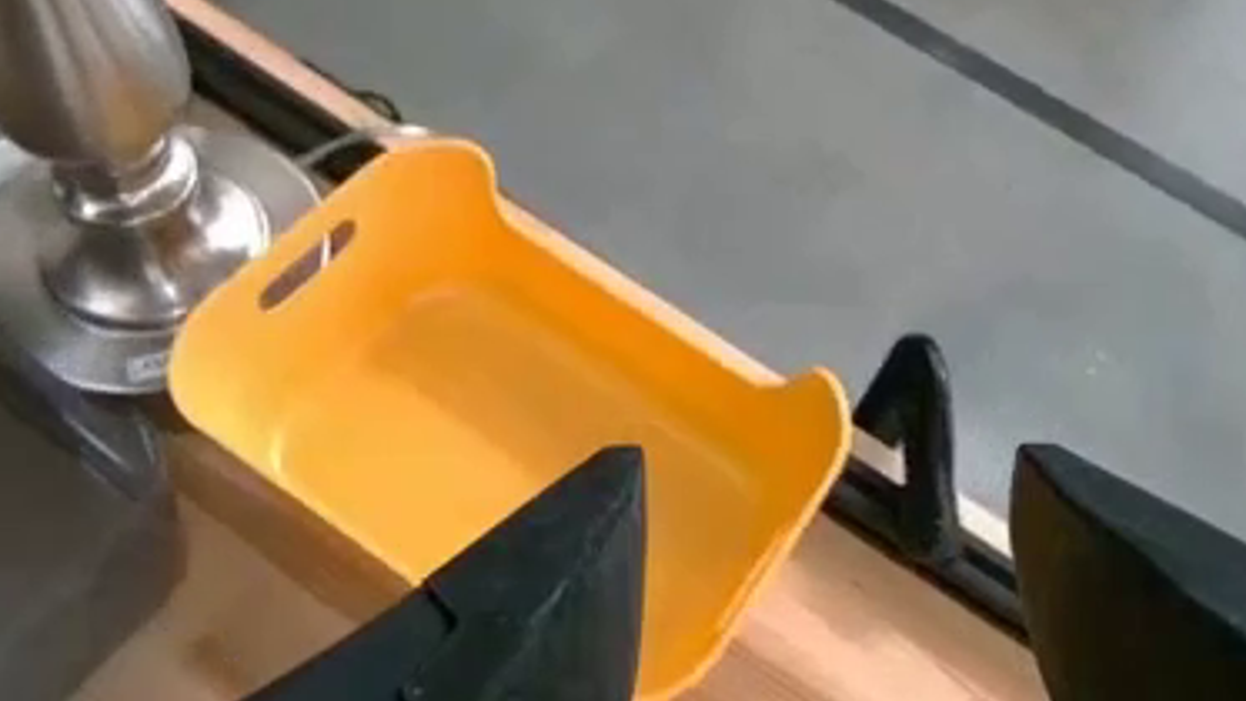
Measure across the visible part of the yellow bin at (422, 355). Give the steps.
True size ≈ 13.7 cm
Opposite edges: (399, 574), (597, 268)
Size in the image = √((597 − 399)² + (574 − 268)²) = 364 px
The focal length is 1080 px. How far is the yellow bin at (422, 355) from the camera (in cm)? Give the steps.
Distance from the camera = focal length × true size ÷ size in the image = 1080 × 13.7 ÷ 364 = 40.6 cm
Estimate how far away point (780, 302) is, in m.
1.576
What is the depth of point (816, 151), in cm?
174.8
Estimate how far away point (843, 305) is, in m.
1.593
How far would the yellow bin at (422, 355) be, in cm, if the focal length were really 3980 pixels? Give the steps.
Distance from the camera = focal length × true size ÷ size in the image = 3980 × 13.7 ÷ 364 = 149.8 cm
